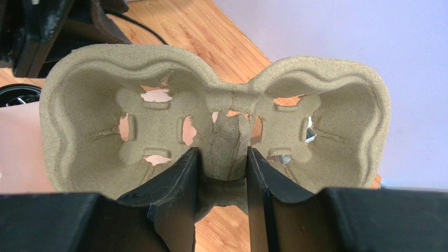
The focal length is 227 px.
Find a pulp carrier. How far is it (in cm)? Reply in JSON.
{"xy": [84, 110], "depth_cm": 13.4}
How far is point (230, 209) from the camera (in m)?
0.52
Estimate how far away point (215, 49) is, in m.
0.59
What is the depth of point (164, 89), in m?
0.14
